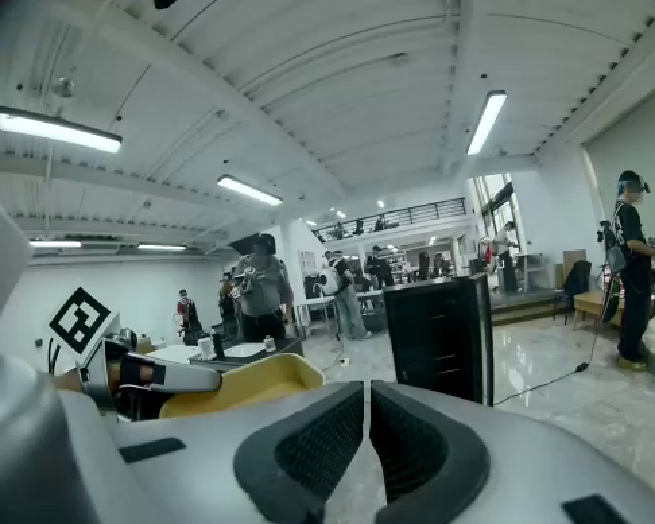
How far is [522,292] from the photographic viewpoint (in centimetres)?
278.9

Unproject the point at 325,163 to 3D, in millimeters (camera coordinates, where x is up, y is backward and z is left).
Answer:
(1499, -3003, 63)

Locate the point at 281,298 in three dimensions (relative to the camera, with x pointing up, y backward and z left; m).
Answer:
(-0.352, -1.995, 0.462)

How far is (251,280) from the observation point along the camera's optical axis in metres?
1.803

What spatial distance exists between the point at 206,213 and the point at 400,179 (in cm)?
387.4

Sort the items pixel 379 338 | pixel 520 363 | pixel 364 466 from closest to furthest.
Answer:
pixel 364 466 < pixel 520 363 < pixel 379 338

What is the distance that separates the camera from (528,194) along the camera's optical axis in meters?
2.807

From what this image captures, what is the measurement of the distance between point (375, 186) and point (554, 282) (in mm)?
3864

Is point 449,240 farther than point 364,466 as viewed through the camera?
Yes

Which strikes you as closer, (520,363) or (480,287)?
(480,287)

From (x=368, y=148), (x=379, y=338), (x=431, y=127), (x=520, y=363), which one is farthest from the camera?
(x=379, y=338)

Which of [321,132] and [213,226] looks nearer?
[321,132]

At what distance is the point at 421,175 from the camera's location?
3477 mm

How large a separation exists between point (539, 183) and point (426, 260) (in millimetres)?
2790

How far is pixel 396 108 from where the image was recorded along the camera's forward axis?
1920mm

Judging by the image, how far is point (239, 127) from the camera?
1966 mm

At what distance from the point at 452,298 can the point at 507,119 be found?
9.670 ft

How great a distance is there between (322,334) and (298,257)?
180.5 cm

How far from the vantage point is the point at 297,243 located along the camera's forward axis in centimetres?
480.3

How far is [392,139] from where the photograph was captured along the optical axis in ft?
8.216

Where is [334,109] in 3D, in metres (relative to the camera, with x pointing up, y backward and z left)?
(1.623, -1.936, -0.022)

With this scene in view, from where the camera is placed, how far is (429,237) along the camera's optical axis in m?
4.675

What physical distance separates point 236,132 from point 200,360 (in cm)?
222.0
